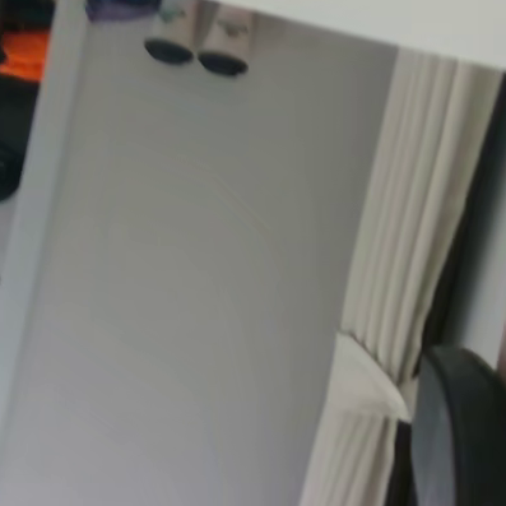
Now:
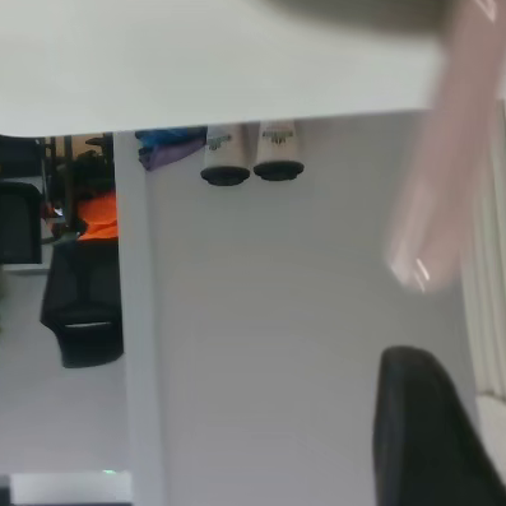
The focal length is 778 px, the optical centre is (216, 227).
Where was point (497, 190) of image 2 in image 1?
[423, 150]
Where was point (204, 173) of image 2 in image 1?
[147, 43]
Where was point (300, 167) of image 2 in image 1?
[243, 66]
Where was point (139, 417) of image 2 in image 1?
[12, 265]
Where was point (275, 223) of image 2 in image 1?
[203, 117]
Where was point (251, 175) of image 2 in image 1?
[194, 59]
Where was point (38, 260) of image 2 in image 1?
out of view
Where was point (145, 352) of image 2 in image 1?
[36, 204]
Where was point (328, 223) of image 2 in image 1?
[253, 132]
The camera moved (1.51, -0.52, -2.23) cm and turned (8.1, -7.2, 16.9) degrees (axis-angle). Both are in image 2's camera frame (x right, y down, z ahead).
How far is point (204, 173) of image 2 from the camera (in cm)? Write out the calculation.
In image 1: (147, 43)
Lens distortion: small
With the camera's turn undone = (147, 43) rotated by (-8.1, 7.2, -16.9) degrees = (211, 168)
Parallax in x = 211 − 204 = 7 px, too small to triangulate
Estimated depth ≈ 147.3 cm
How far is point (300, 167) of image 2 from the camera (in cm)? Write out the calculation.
In image 1: (243, 66)
Lens distortion: small
With the camera's turn undone = (243, 66) rotated by (-8.1, 7.2, -16.9) degrees = (307, 161)
Parallax in x = 307 − 300 = 7 px, too small to triangulate
Estimated depth ≈ 145.6 cm
